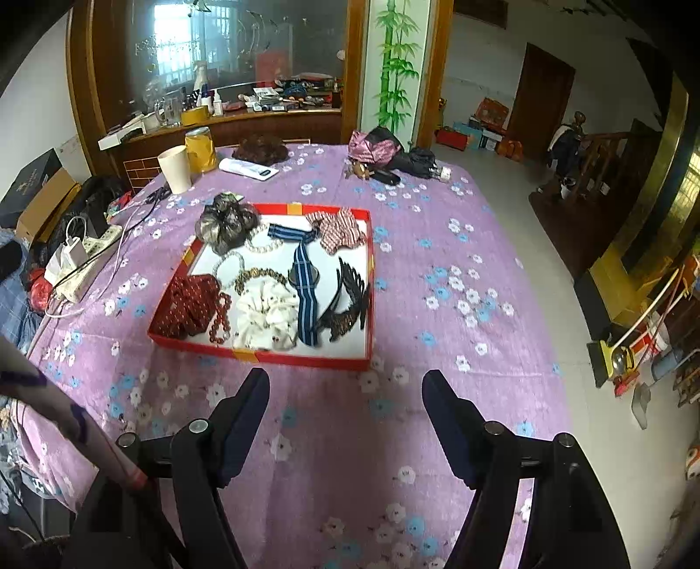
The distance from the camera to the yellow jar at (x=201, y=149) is 515 mm.
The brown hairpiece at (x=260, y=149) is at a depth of 550 mm.
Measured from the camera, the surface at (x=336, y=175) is 556 mm away.
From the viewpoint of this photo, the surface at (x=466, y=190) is 559 mm away.
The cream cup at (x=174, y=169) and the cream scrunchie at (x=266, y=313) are 460 mm apart.
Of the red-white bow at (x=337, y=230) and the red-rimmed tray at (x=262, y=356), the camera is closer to the red-rimmed tray.
